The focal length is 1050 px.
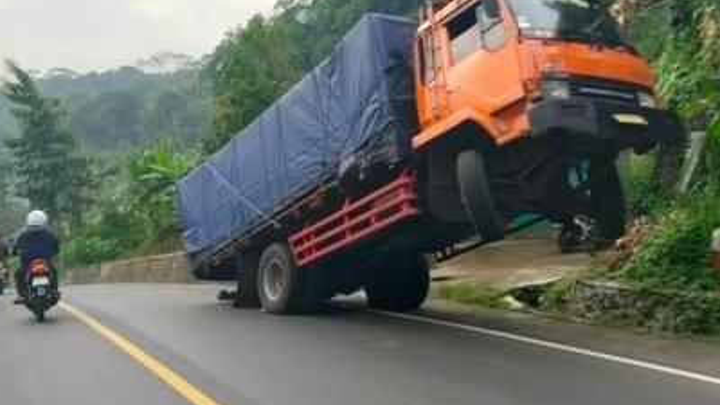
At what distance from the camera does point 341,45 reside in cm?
1232

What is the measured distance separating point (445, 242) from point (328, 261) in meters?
1.84

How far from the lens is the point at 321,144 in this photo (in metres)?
12.6

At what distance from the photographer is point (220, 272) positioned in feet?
53.9

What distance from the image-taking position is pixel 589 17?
414 inches

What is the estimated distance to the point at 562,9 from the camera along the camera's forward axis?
407 inches

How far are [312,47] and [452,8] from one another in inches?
1361

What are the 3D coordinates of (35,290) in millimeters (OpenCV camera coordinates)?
(-4322, 1176, 14114)

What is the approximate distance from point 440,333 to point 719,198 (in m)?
3.78

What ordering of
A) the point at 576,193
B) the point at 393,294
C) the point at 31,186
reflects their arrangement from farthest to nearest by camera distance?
the point at 31,186 → the point at 393,294 → the point at 576,193

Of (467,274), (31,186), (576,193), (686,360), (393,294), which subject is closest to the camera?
(686,360)

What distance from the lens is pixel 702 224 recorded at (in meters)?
11.6

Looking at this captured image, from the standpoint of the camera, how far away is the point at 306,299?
1366 centimetres

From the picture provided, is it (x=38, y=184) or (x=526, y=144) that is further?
(x=38, y=184)

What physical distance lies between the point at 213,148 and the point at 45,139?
20868 millimetres

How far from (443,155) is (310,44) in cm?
3553

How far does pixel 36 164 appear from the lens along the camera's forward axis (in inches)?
1981

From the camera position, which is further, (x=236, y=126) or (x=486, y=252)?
(x=236, y=126)

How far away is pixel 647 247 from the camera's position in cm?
1201

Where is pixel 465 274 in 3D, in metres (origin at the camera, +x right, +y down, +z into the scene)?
(1.75, 1.20, 17.35)

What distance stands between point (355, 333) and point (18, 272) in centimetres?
584

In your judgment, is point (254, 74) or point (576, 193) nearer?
point (576, 193)

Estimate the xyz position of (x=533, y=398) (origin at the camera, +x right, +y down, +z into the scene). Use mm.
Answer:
(1228, 1388, 7357)
